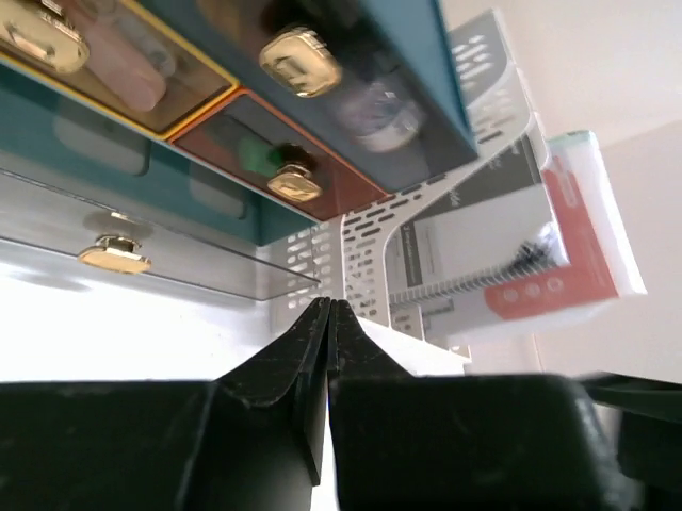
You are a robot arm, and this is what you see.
The picture puts the gold knob at [112, 254] at a depth of 24 cm.
The distance between the lens and the spot at pixel [660, 270] is 68 cm.
The distance from the gold knob at [112, 254] to the spot at pixel [175, 36] is 13 cm.
